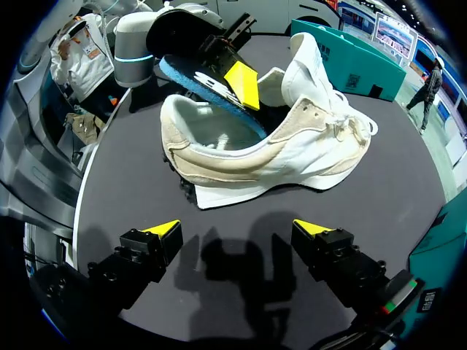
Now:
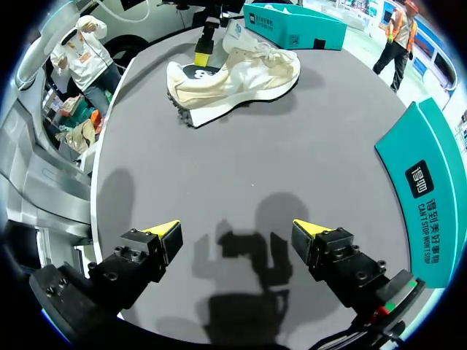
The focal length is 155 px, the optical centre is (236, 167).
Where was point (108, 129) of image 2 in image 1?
[100, 146]
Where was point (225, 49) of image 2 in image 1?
[285, 95]
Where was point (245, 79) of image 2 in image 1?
[301, 162]
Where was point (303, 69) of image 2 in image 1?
hidden
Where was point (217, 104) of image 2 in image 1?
[241, 187]
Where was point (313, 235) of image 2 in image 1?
on the gripper
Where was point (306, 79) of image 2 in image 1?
hidden
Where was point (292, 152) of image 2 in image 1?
hidden
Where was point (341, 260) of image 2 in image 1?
on the gripper
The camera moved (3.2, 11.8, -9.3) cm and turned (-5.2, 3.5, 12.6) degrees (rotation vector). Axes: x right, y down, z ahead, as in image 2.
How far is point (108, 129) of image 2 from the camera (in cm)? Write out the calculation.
Same point in image 1: (100, 146)
Lens distortion: too large to triangulate
Depth ~ 33.8 cm
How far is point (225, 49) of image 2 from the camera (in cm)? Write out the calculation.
Same point in image 1: (285, 95)
Lens distortion: too large to triangulate
Depth ~ 19.0 cm
